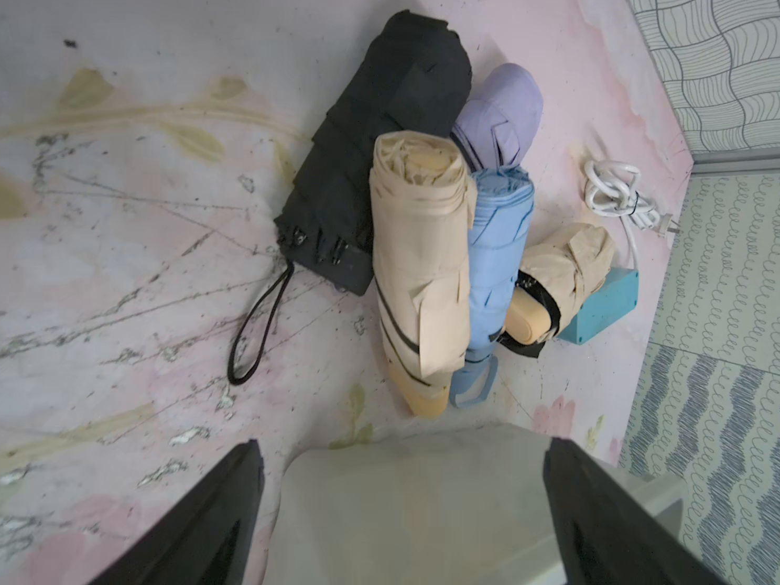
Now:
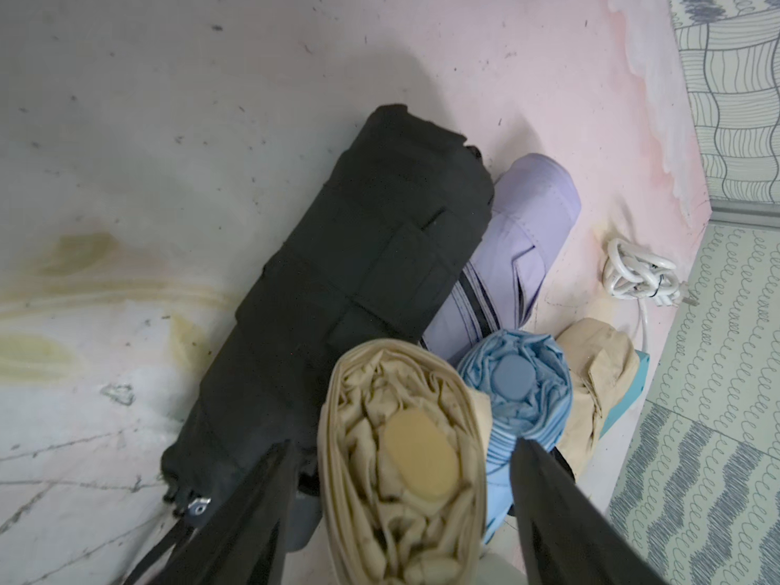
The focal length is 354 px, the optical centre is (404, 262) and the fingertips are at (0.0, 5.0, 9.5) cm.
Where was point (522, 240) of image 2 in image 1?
[498, 116]
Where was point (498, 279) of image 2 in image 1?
[481, 140]
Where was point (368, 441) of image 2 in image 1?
[399, 160]
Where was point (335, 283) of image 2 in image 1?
[371, 105]
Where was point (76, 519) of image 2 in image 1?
[224, 260]
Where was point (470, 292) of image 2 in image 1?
[462, 149]
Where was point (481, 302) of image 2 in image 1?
[471, 156]
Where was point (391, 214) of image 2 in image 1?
[404, 62]
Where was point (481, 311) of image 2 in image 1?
[472, 161]
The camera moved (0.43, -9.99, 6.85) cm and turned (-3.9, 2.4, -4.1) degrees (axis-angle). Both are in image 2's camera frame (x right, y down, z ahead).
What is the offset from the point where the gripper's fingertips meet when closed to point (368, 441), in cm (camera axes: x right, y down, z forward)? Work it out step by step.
In image 1: (399, 160)
Lens distortion: small
Corrected for the turn = (399, 160) rotated by (3.9, -2.4, 4.1) degrees = (392, 133)
Shift in y = 133 - 441 = -308 px
Pixels from centre = 133 - 262 = -129 px
Depth = (focal length × move down - pixels from centre × move ahead) / shift = (354 × (-9.99) - (-129) × 6.85) / (-308) = (-3536.46 - (-883.65)) / (-308) = -2652.81 / (-308) = 8.6 cm
Right of the camera ≈ -0.9 cm
Down from the camera ≈ 4.1 cm
Offset = (right, down, depth) - fingertips = (-0.9, 4.1, 8.6) - (0.0, 5.0, 9.5) = (-0.9, -0.9, -0.9) cm
If I closed now, would that point be between the fingertips? maybe
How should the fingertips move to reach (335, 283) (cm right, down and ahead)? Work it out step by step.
In image 1: (371, 105)
Lens distortion: small, but non-square pixels can throw off triangulation
Depth by eye ≈ 11.5 cm
Right of the camera = (x - centre x) × depth / focal length = (335 - 404) × 11.5 / 354 = -2.2 cm
Down from the camera = (y - centre y) × depth / focal length = (283 - 262) × 11.5 / 354 = 0.7 cm
Offset = (right, down, depth) - fingertips = (-2.2, 0.7, 11.5) - (0.0, 5.0, 9.5) = (-2.2, -4.3, 2.0) cm
If I closed now, would that point be between the fingertips? no
